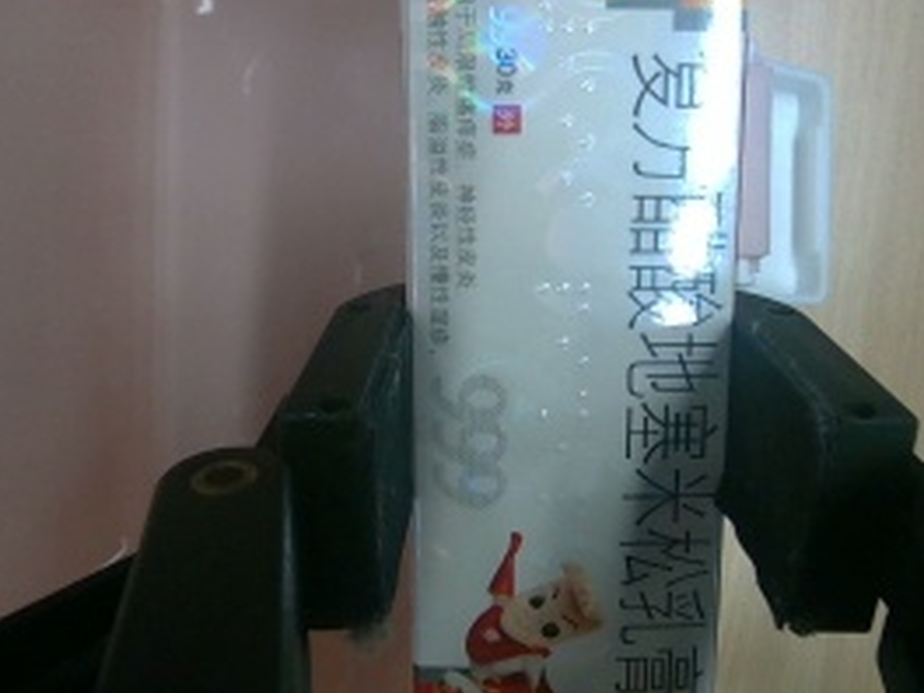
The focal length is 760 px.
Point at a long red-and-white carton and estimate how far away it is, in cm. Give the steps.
Location: (575, 257)
Opposite edges: (411, 325), (729, 325)
Apparent size = 729 - 411 = 318 px
Physical size: about 3.9 cm
Depth = focal length * physical size / apparent size = 760 * 3.9 / 318 = 9.3 cm
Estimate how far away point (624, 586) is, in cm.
9.6
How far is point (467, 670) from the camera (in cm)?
9.7
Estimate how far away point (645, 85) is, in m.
0.091
